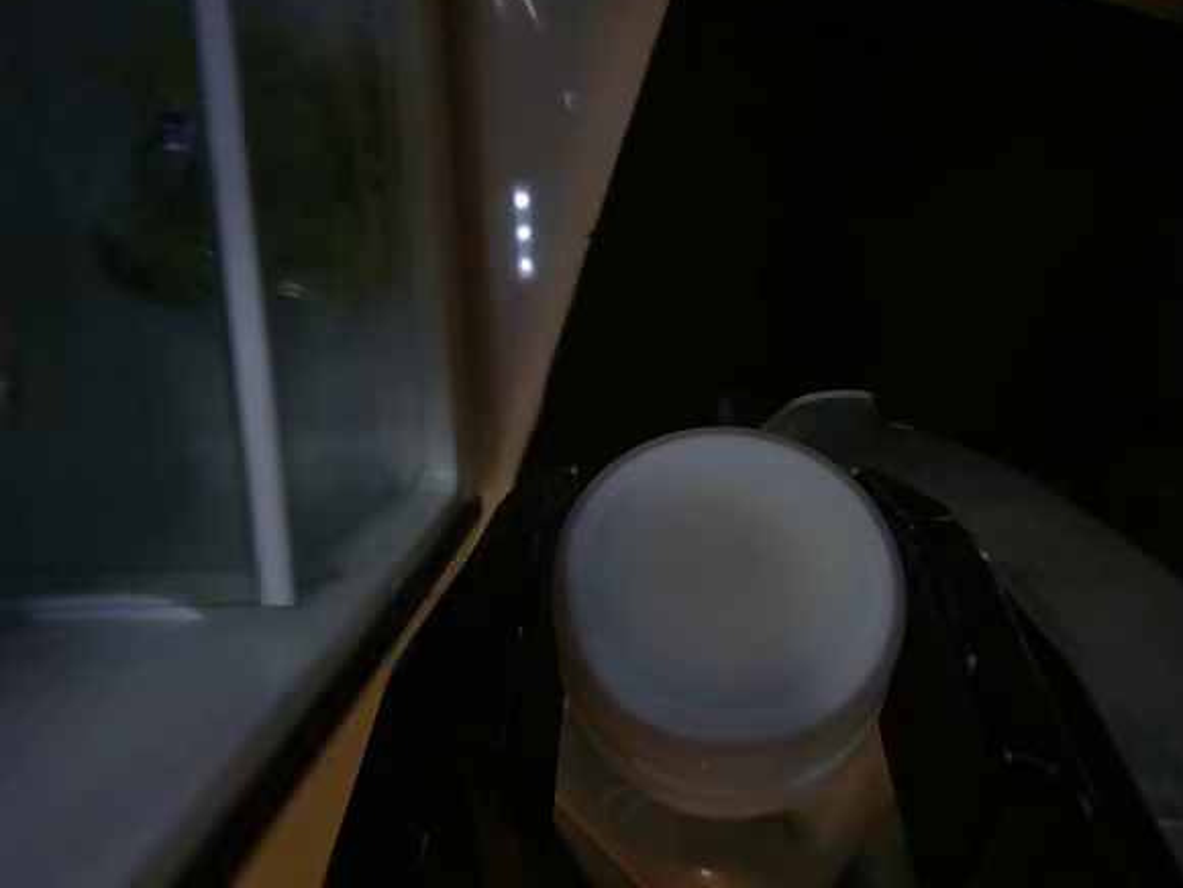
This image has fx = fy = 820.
Ignore everything else; how wide is the white lid? In millimeters, please. Number only.
Answer:
34
Tell me the distance between the camera and the white lid. In millimeters, please. Number only.
Answer:
80
